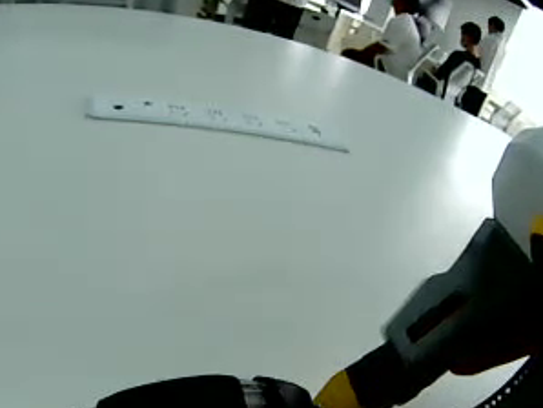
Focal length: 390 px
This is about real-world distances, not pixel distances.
How far from the point at (288, 183) is the point at (316, 377)? A rough figure will do. Tell me briefly.
Answer:
Approximately 19 centimetres.
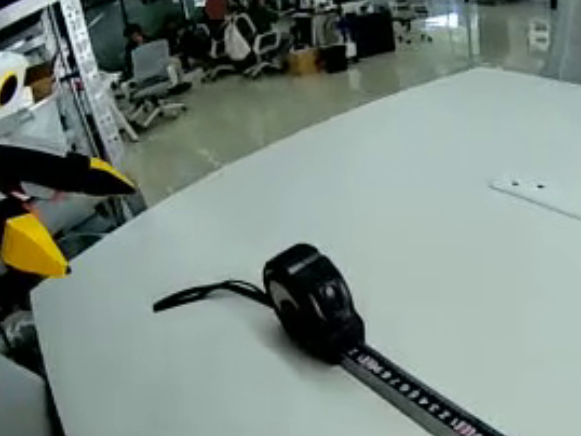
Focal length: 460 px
How far from the blade near (465, 430) is the point at (109, 57)? A rough figure will do. Tell me briefly.
Answer:
Approximately 661 centimetres.
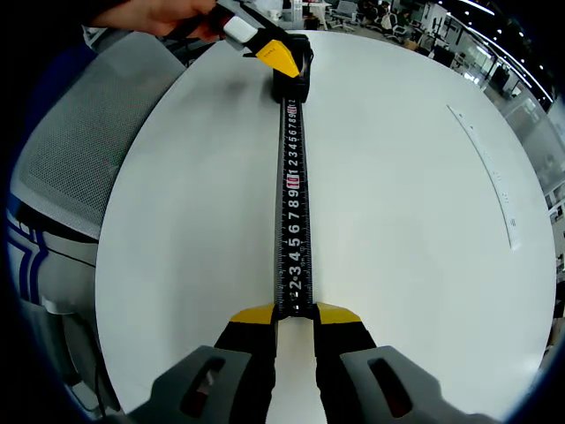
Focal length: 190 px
How far from the point at (251, 107) is the black blade near (291, 202)? A rough figure will do. Tell me briefly.
Answer:
Approximately 16 centimetres.
